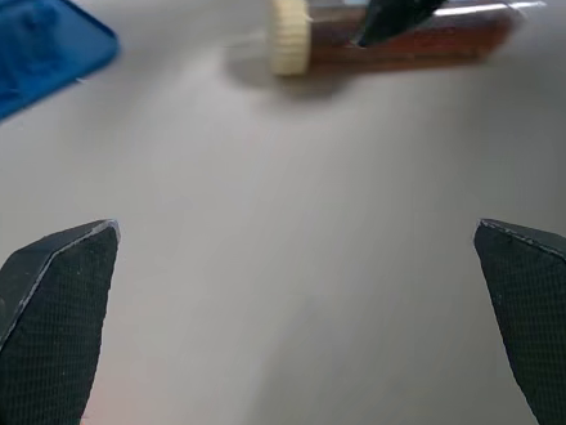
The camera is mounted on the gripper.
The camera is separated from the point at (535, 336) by 83 mm.
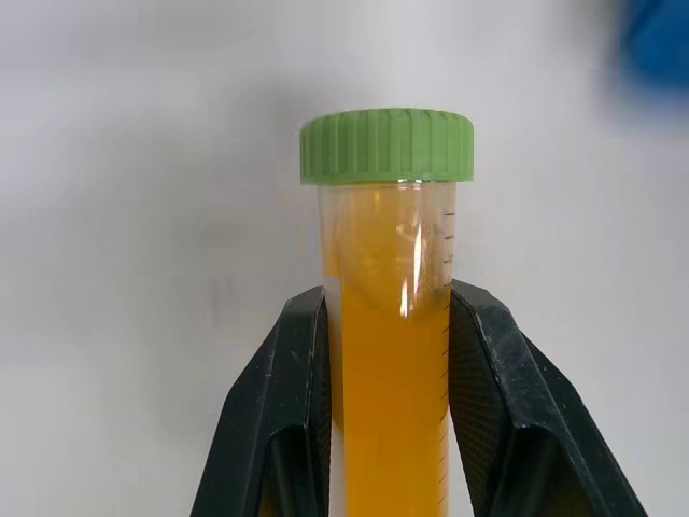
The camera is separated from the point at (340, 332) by 80 mm.
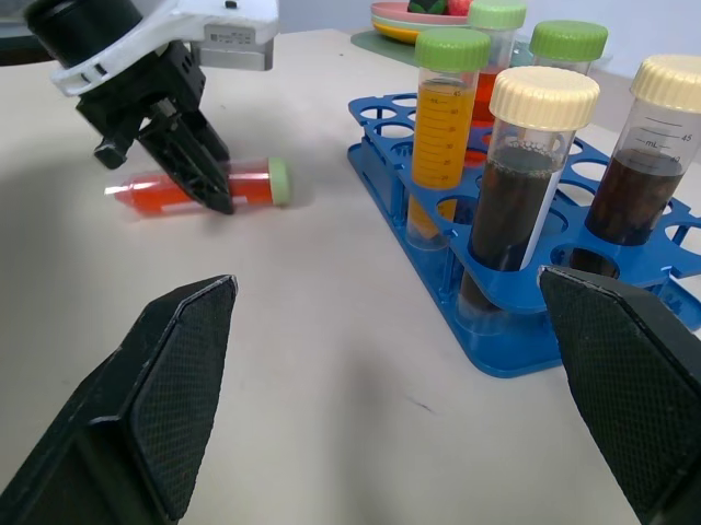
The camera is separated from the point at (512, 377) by 183 mm.
